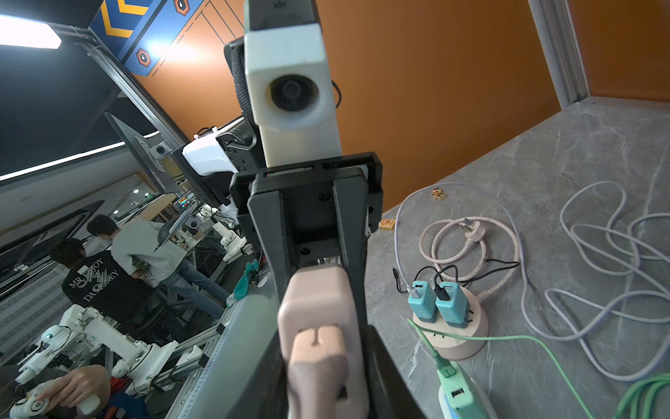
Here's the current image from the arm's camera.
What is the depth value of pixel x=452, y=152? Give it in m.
0.713 metres, roughly.

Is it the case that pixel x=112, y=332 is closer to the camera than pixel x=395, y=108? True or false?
false

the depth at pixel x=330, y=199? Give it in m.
Pixel x=330, y=199 sits about 0.152 metres away.

